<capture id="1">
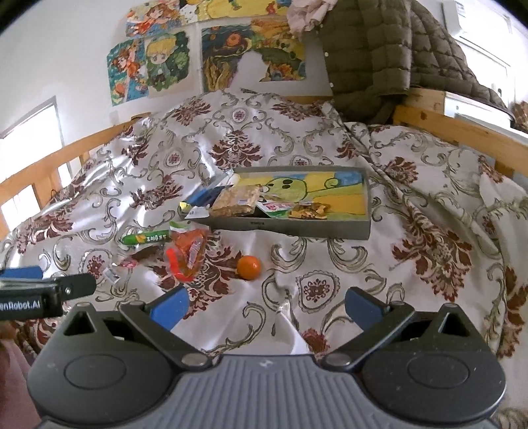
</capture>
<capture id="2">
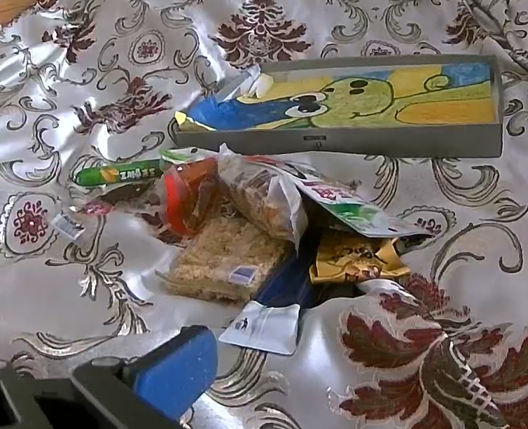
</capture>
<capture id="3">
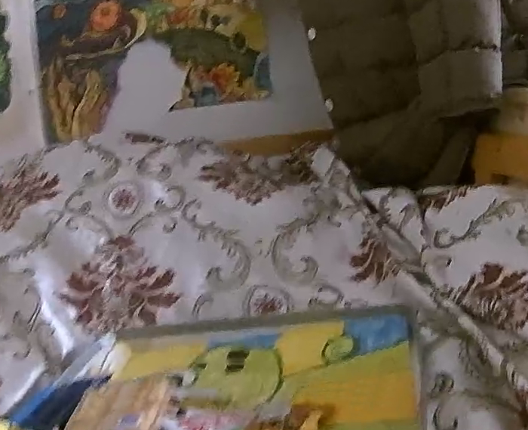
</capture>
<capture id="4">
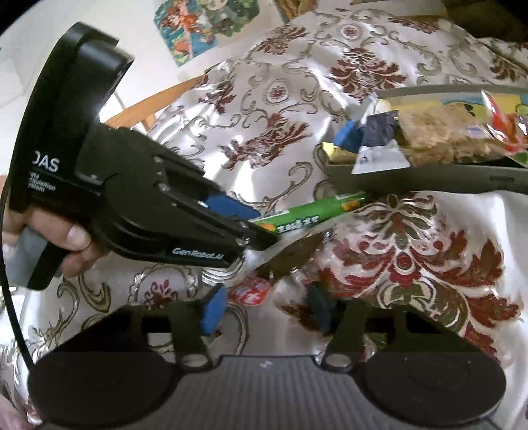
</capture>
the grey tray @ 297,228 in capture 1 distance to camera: 38.4 centimetres
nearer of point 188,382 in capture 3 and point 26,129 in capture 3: Point 188,382 in capture 3
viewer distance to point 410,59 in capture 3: 86.5 centimetres
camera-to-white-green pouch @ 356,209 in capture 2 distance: 38.4 centimetres
